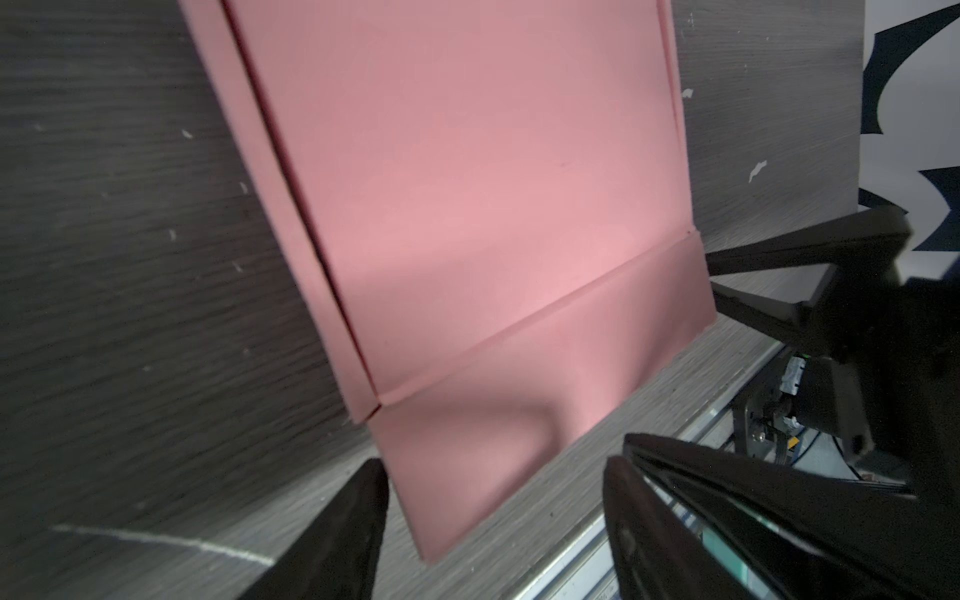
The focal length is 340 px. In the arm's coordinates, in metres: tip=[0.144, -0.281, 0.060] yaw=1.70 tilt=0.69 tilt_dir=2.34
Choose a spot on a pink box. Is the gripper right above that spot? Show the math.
Pink box: pixel (461, 142)
Where the gripper would land: (489, 478)
Error right in the picture ≈ -0.007 m
Error up in the picture ≈ 0.086 m
Picture right, in the arm's axes = (cos(yaw), sin(yaw)) = (cos(1.70), sin(1.70)) = (-0.129, 0.992)
Picture up, in the arm's axes = (-sin(yaw), cos(yaw)) = (-0.992, -0.129)
Move = error right * picture right + error up * picture up = -0.007 * (-0.129, 0.992) + 0.086 * (-0.992, -0.129) = (-0.084, -0.018) m
Target = tip + move = (0.144, -0.281) + (-0.084, -0.018) = (0.060, -0.299) m
Length of the move = sqrt((-0.084)^2 + (-0.018)^2) = 0.086 m
Lined up (within 0.02 m)? 0.086 >= 0.02, so no
